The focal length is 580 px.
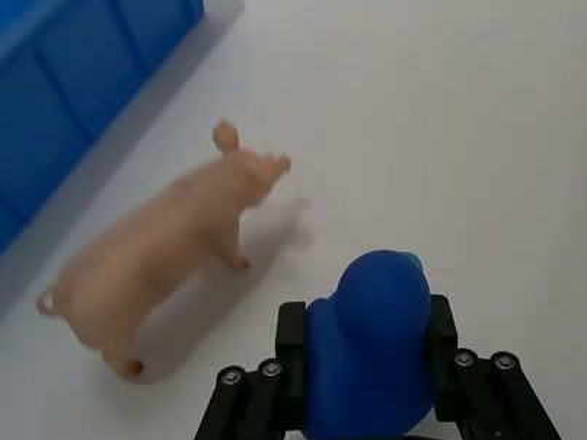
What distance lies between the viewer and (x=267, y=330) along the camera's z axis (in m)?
0.215

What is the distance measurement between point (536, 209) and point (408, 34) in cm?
12.5

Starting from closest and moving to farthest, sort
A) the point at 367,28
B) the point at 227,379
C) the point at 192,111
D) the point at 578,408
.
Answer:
the point at 227,379, the point at 578,408, the point at 192,111, the point at 367,28

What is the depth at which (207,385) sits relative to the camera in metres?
0.206

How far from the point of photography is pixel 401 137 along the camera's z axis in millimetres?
259

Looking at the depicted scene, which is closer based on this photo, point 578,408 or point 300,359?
point 300,359

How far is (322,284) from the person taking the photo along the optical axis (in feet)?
0.728

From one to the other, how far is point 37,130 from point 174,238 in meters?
0.094

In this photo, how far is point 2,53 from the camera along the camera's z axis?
0.685 feet

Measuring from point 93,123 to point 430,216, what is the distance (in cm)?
15.8

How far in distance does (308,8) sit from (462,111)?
115mm

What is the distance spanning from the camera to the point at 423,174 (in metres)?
0.246

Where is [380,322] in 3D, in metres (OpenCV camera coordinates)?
(0.023, 0.027, 0.152)

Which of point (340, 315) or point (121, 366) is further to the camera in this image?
point (121, 366)

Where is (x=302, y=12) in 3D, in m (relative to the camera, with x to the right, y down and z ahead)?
(0.005, -0.118, 0.319)

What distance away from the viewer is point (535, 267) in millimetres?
215

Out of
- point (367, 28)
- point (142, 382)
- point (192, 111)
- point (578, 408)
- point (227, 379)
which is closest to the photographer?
point (227, 379)

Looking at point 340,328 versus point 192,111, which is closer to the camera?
point 340,328

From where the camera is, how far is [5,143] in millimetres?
226

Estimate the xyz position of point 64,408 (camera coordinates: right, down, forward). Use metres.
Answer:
(-0.077, 0.064, 0.208)

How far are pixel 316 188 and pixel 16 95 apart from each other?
0.122m

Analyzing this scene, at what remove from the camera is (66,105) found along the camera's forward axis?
0.249 m

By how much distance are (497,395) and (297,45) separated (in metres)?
0.218
